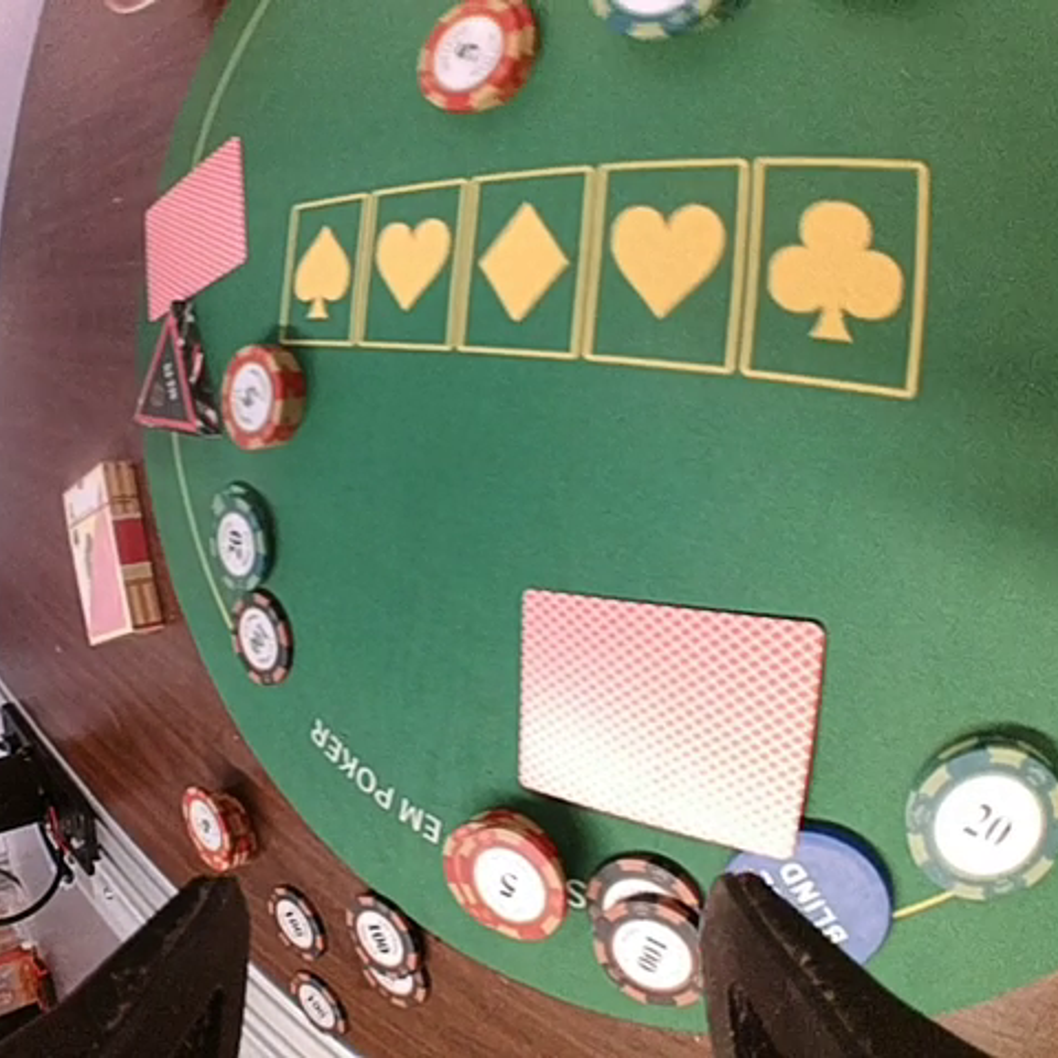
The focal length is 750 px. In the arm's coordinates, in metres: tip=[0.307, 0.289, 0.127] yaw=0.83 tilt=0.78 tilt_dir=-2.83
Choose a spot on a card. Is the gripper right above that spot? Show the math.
Card: pixel (668, 717)
Going straight down, the gripper lands at: (756, 715)
Gap right in the image ≈ -0.025 m
Gap up in the image ≈ -0.004 m
Image right, in the arm's axes = (cos(yaw), sin(yaw)) = (cos(0.83), sin(0.83)) = (0.675, 0.738)
Image up, in the arm's axes = (-sin(yaw), cos(yaw)) = (-0.738, 0.675)
Move = gap right * image right + gap up * image up = -0.025 * (0.675, 0.738) + (-0.004) * (-0.738, 0.675) = (-0.014, -0.021) m
Target = tip + move = (0.307, 0.289) + (-0.014, -0.021) = (0.293, 0.268) m
Distance to move = sqrt((-0.014)^2 + (-0.021)^2) = 0.025 m
Lined up (within 0.02 m)? 0.025 >= 0.02, so no
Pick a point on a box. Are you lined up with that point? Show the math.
Box: pixel (115, 583)
Going straight down, the gripper lands at: (756, 715)
Gap right in the image ≈ -0.315 m
Gap up in the image ≈ 0.013 m
Image right, in the arm's axes = (cos(yaw), sin(yaw)) = (cos(0.83), sin(0.83)) = (0.675, 0.738)
Image up, in the arm's axes = (-sin(yaw), cos(yaw)) = (-0.738, 0.675)
Move = gap right * image right + gap up * image up = -0.315 * (0.675, 0.738) + 0.013 * (-0.738, 0.675) = (-0.222, -0.224) m
Target = tip + move = (0.307, 0.289) + (-0.222, -0.224) = (0.085, 0.065) m
Distance to move = sqrt((-0.222)^2 + (-0.224)^2) = 0.315 m
Lined up (within 0.02 m)? 0.315 >= 0.02, so no
